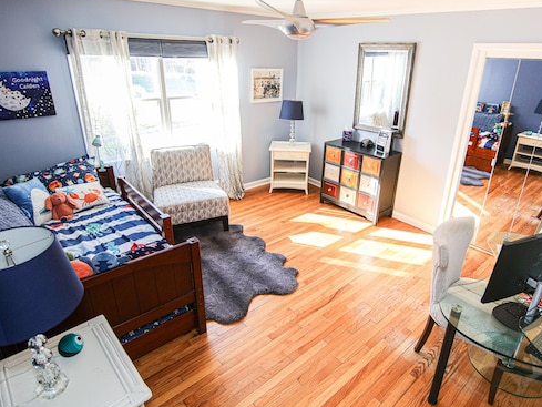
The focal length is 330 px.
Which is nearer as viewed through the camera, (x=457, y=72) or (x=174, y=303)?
(x=174, y=303)

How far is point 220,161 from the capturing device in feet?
15.4

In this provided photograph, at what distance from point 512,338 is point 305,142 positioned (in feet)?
13.1

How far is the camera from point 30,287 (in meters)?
1.21

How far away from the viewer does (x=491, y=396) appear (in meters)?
2.04

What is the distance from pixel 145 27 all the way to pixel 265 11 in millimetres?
1533

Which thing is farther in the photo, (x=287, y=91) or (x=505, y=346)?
(x=287, y=91)

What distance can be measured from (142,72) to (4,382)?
333cm

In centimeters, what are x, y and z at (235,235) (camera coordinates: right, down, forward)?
(-40, 37, 397)

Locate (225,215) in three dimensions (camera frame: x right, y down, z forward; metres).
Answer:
(-0.52, 0.14, 3.98)

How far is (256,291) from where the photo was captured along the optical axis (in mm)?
3081

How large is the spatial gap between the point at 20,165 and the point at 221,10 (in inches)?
109

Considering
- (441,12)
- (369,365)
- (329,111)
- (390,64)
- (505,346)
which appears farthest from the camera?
(329,111)

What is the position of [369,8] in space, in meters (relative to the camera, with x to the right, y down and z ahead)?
(1.11, -2.19, 3.61)

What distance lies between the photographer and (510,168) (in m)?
3.17

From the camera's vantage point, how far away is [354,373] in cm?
230

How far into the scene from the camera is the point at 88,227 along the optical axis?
2988 millimetres

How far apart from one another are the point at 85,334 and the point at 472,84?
374 cm

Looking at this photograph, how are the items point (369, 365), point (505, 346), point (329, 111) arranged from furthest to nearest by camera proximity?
point (329, 111), point (369, 365), point (505, 346)

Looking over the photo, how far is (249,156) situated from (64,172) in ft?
7.84

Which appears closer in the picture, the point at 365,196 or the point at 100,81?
the point at 100,81

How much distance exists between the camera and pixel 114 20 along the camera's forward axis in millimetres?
3534

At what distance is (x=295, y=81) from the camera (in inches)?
202
